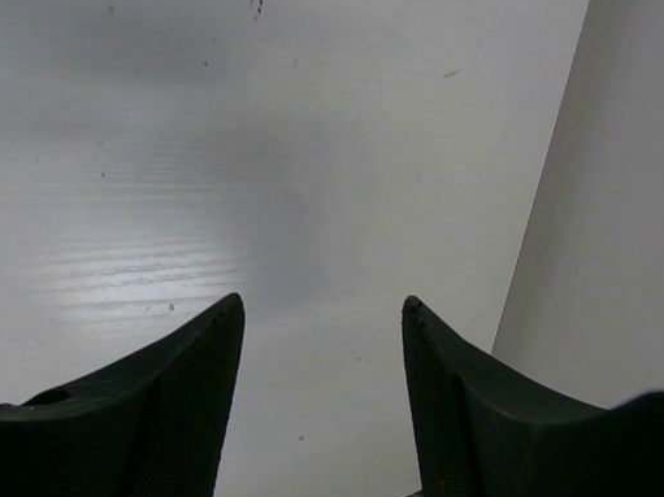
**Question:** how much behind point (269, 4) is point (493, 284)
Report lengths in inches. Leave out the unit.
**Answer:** 6.5

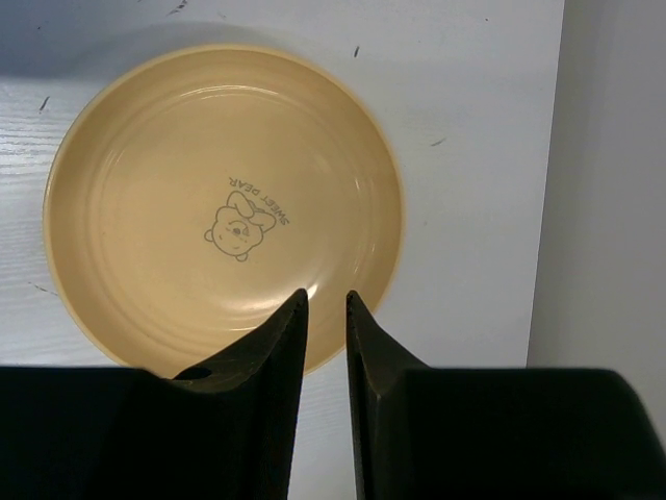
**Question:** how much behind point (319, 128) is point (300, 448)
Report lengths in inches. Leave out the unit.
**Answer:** 2.0

